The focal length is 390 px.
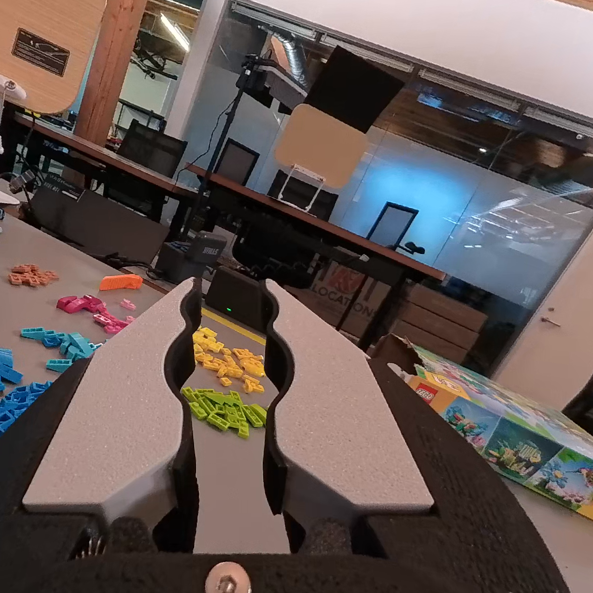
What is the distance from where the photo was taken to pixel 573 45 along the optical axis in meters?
3.553

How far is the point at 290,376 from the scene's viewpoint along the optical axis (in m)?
0.090

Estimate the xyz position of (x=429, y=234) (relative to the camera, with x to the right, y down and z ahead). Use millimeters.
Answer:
(1170, -549, 3928)

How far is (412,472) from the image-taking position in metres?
0.071

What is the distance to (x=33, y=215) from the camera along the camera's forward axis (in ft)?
2.007

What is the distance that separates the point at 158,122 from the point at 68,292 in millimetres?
4232

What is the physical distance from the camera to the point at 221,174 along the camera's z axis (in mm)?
2606

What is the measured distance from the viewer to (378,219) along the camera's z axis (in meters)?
2.637

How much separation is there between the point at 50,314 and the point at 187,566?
332 mm

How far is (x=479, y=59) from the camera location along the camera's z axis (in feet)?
11.892

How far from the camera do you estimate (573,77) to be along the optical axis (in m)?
3.586

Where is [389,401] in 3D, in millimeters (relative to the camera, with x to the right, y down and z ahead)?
(19, 23, 86)

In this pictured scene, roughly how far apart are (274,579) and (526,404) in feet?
1.899

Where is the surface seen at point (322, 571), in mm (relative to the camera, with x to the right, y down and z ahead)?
(3, 37, 51)

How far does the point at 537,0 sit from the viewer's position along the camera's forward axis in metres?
3.526
